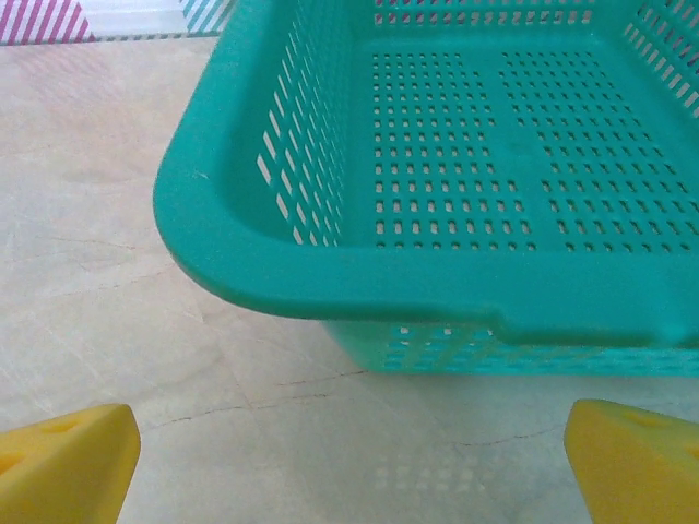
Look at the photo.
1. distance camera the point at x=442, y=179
about 23.9 centimetres
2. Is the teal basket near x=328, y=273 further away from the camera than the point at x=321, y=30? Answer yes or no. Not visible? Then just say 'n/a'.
no
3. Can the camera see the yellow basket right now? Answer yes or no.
no
